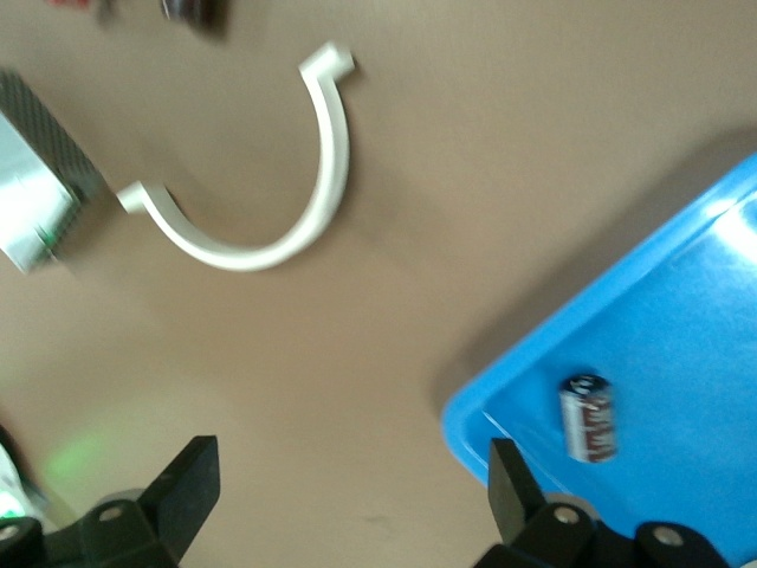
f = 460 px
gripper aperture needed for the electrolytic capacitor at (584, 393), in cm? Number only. 2.9
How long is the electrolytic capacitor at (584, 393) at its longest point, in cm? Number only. 5.5
